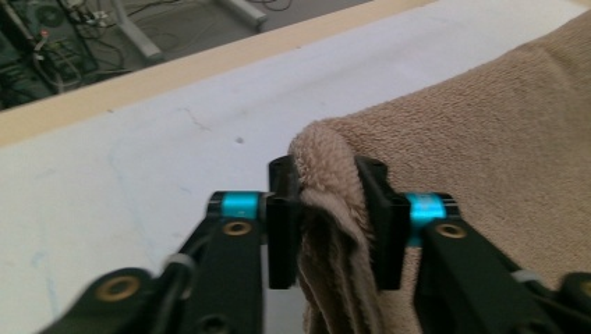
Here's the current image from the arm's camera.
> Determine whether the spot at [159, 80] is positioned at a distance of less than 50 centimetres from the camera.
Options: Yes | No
Yes
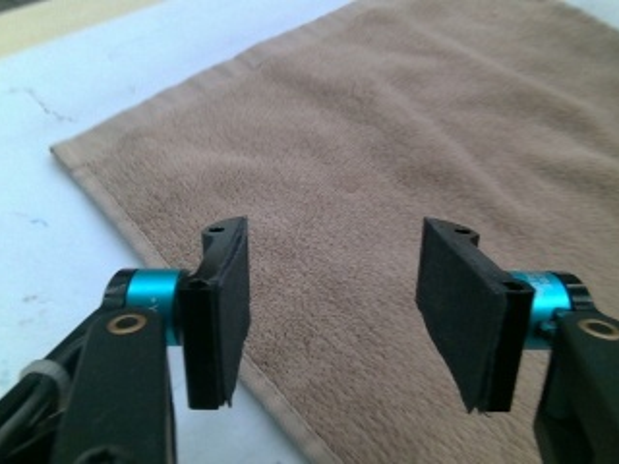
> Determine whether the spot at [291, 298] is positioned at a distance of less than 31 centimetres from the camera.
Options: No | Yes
Yes
